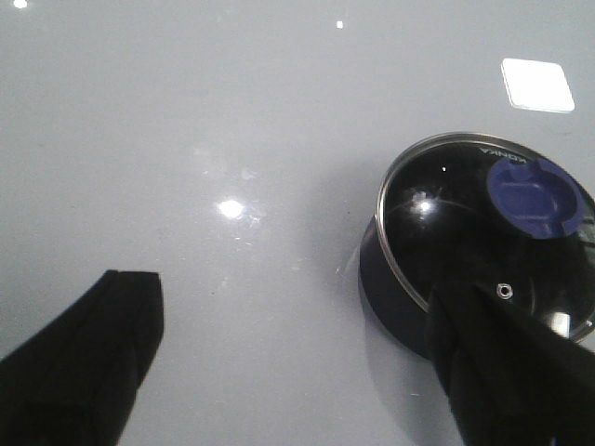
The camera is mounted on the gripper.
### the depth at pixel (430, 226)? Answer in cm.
38.6 cm

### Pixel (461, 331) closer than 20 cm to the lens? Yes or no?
Yes

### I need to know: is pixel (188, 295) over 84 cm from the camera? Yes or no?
No

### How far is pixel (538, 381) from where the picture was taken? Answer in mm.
75 mm

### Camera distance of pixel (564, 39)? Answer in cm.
59.6 cm

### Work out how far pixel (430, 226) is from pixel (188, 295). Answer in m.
0.209 m

